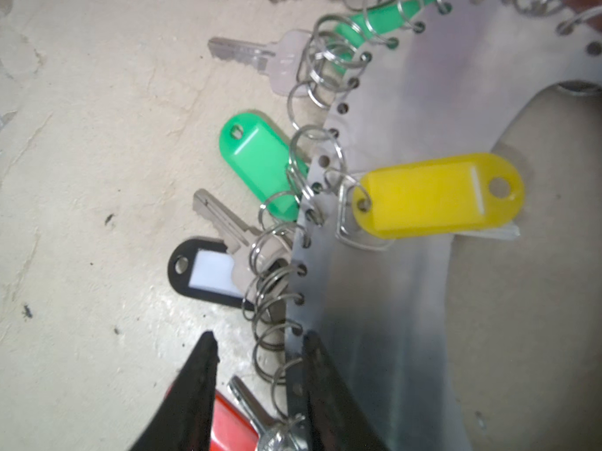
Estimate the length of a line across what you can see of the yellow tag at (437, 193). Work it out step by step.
Physical size ≈ 2.1 cm
Endpoints: (434, 160), (442, 232)
Apparent size = √((442 − 434)² + (232 − 160)²) = 72 px
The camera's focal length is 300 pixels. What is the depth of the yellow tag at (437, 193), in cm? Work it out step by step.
Depth = focal length × physical size ÷ apparent size = 300 × 2.1 ÷ 72 = 8.8 cm
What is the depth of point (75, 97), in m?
0.154
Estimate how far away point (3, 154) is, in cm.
16.4
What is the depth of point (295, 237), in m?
0.114
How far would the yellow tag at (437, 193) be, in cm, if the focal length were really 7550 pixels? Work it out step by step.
Depth = focal length × physical size ÷ apparent size = 7550 × 2.1 ÷ 72 = 220.2 cm
